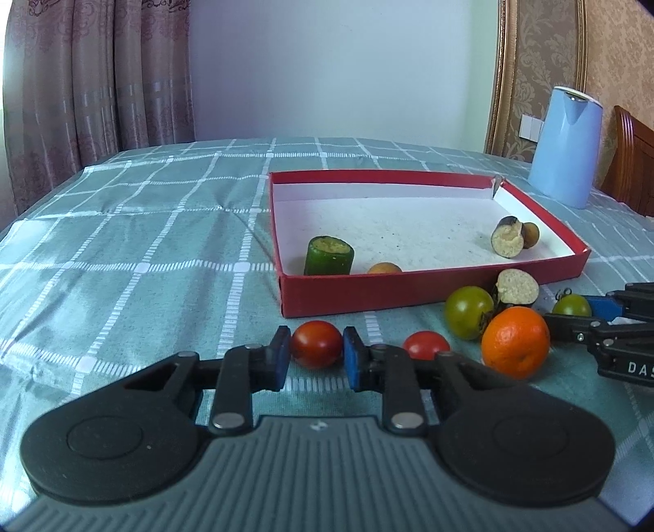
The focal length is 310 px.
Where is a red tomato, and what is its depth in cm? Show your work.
Pixel: (316, 343)
Opposite edges: (316, 320), (318, 369)
Apparent size = sqrt((318 - 316)^2 + (369 - 320)^2) = 49 px
True size ≈ 2.4 cm
Depth = focal length * true size / apparent size = 310 * 2.4 / 49 = 15.2 cm
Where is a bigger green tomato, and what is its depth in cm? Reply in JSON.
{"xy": [469, 312], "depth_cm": 16.6}
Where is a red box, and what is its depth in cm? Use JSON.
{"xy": [368, 292], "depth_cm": 18.5}
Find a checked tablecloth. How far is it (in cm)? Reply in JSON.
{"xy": [143, 245], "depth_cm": 25.1}
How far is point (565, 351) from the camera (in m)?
0.160
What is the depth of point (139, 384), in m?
0.073
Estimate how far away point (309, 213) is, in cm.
30.9
